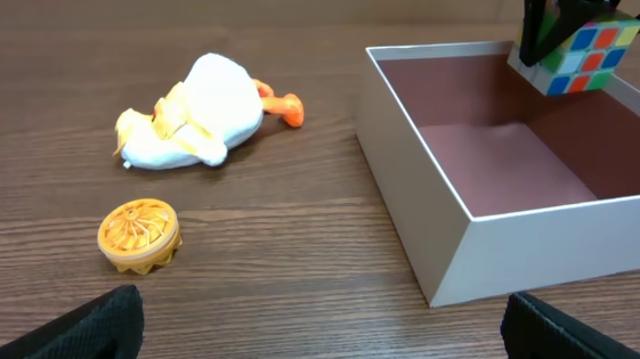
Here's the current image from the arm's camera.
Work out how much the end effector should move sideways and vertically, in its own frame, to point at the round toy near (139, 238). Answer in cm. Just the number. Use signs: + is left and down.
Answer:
[12.3, 7.4]
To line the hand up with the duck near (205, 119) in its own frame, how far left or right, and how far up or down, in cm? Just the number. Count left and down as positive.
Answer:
[9.8, 2.1]
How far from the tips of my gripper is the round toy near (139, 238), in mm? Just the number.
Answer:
193
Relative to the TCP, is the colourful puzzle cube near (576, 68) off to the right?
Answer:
Yes.
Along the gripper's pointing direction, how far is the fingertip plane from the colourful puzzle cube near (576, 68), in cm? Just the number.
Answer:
22.4
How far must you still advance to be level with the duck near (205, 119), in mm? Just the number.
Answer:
221
